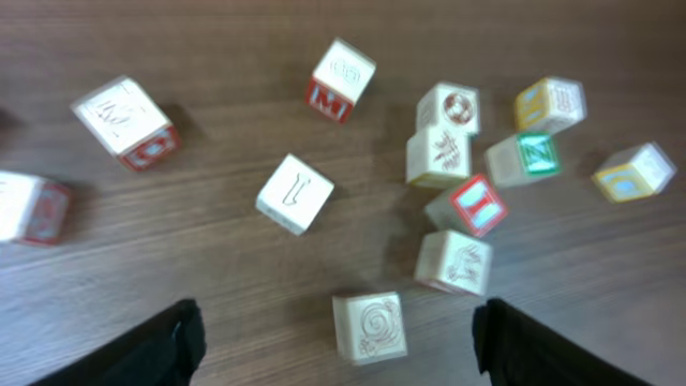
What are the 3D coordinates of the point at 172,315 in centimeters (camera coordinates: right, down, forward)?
(-4.1, 2.9, 8.1)

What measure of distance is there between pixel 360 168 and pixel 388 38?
111mm

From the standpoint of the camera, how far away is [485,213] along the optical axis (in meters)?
0.213

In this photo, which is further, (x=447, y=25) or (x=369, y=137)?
(x=447, y=25)

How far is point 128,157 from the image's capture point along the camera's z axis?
0.180m

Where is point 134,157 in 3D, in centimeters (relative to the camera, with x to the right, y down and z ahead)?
(-11.2, -2.0, 18.4)

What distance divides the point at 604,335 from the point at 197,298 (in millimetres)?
284

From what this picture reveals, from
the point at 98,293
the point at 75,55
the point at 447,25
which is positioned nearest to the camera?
the point at 98,293

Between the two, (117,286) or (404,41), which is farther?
(404,41)

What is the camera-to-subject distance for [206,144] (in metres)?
0.213

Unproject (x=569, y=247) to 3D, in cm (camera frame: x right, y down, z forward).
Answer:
(17.3, 4.1, 26.5)

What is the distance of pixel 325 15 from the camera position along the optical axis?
0.258 meters

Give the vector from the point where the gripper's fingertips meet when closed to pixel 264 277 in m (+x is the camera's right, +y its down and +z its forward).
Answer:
(-0.046, 0.015, 0.108)

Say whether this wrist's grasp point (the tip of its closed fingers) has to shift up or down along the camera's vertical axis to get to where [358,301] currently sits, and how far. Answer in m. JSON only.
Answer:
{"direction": "down", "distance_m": 0.023}

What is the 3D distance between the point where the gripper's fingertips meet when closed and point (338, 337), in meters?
0.120

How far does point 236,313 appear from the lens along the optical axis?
19.5 centimetres

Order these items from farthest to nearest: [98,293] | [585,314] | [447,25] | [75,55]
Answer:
1. [447,25]
2. [585,314]
3. [75,55]
4. [98,293]

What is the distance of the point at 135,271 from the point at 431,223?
182 millimetres

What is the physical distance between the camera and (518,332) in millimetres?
76

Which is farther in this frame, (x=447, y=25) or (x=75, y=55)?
(x=447, y=25)

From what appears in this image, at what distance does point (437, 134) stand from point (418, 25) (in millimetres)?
113

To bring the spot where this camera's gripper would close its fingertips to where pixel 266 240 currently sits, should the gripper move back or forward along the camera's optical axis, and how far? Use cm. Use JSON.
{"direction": "forward", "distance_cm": 11.3}

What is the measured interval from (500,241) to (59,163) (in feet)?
0.921

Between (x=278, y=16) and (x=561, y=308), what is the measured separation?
0.293 metres

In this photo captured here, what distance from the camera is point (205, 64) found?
0.737 ft

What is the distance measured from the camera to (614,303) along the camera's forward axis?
264 millimetres

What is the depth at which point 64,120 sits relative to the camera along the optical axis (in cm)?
19.5
